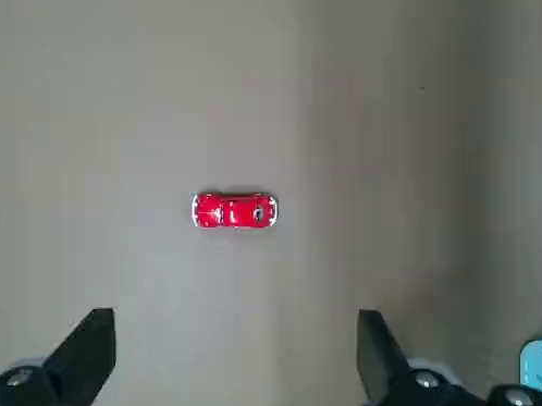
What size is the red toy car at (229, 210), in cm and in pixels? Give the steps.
Real size: about 11.8 cm
Endpoints: (192, 210), (276, 210)
Size in the image = 276 - 192 = 84 px
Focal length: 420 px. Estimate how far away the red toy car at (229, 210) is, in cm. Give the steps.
Depth = focal length * real size / size in the image = 420 * 11.8 / 84 = 59.0 cm
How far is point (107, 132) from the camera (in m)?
0.59
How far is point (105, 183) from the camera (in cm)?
59.9
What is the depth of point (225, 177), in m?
0.60
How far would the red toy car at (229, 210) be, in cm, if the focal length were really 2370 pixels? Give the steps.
Depth = focal length * real size / size in the image = 2370 * 11.8 / 84 = 332.9 cm
